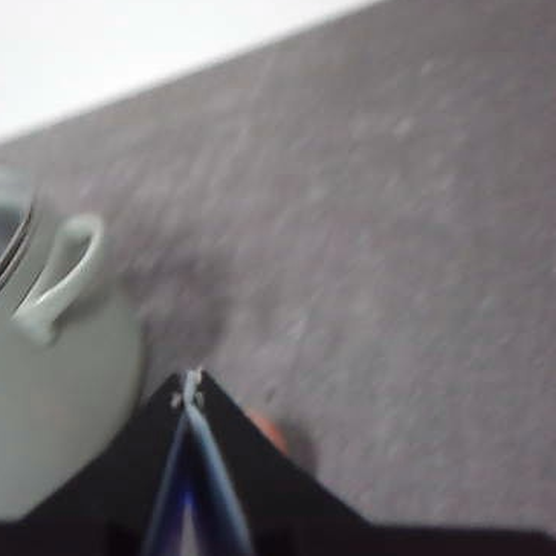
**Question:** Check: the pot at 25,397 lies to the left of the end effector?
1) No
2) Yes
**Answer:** 2

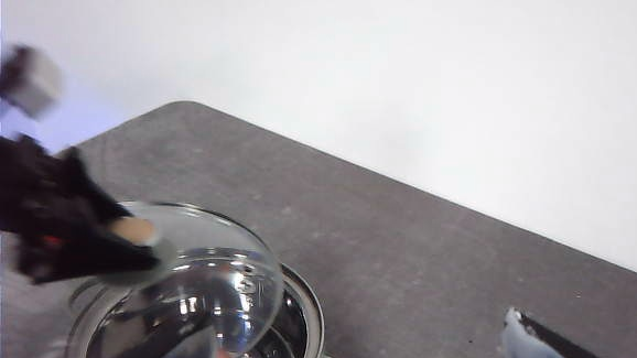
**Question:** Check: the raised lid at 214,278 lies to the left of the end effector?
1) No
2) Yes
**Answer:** 2

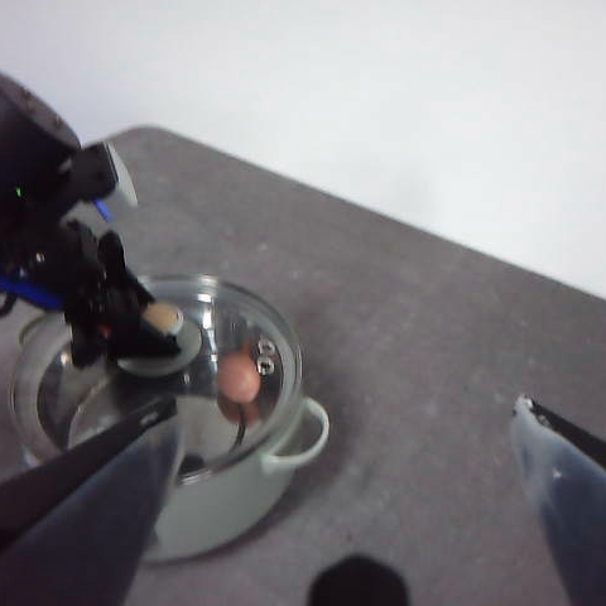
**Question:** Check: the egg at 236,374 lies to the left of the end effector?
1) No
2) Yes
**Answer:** 2

